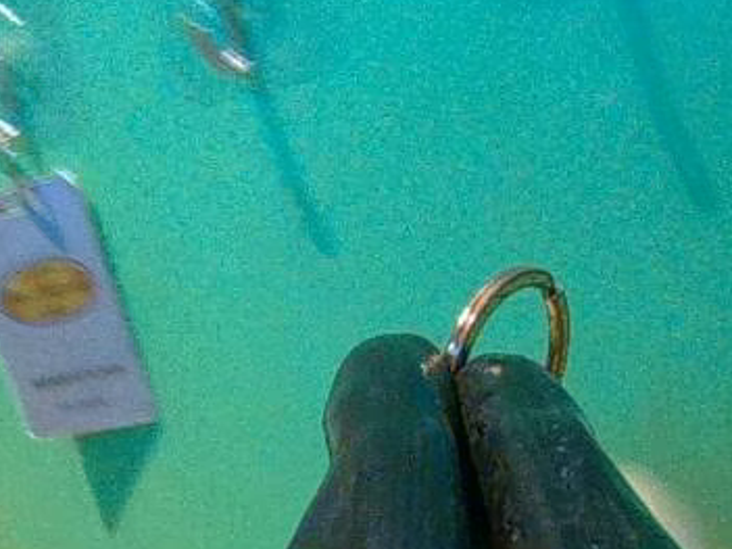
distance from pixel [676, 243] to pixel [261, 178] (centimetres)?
8.9 cm
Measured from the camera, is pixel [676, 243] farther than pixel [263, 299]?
No
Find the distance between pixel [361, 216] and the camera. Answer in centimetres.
17.7 cm
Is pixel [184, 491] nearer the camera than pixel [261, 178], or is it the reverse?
Pixel [261, 178]
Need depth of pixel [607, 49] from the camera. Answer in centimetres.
14.3 cm
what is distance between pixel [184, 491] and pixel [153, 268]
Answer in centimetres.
6.6 cm
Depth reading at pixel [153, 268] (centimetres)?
21.3 cm
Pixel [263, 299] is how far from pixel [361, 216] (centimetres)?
3.6 cm
